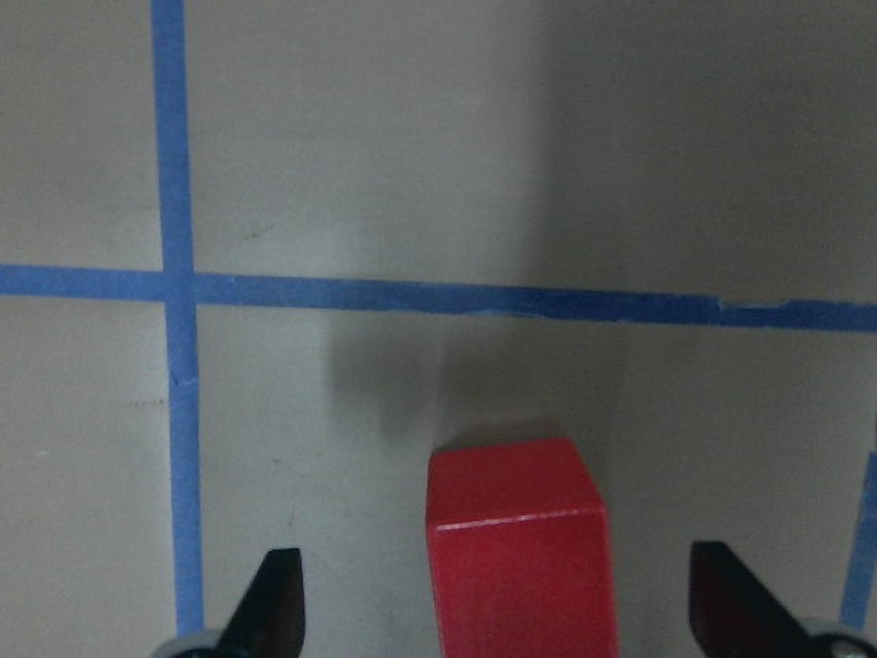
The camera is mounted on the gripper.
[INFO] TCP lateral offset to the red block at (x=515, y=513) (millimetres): 8 right
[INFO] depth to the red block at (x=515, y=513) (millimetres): 173
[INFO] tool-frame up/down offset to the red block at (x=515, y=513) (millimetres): 7 up
